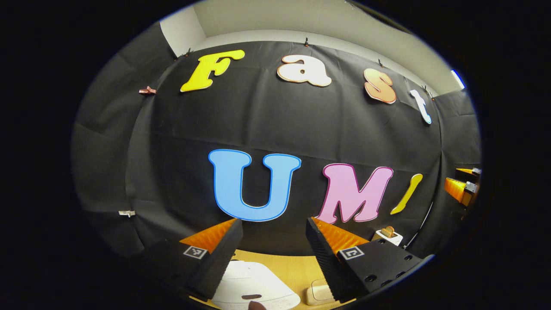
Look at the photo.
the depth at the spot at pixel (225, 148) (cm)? Approx. 47.3 cm.
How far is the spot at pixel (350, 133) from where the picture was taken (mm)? Approx. 468 mm.
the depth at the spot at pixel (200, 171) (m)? Approx. 0.480 m.
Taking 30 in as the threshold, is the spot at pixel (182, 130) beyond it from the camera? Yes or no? No.
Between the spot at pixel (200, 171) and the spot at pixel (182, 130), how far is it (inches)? Approx. 8.5 in.
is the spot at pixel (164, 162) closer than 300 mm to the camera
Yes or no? No.
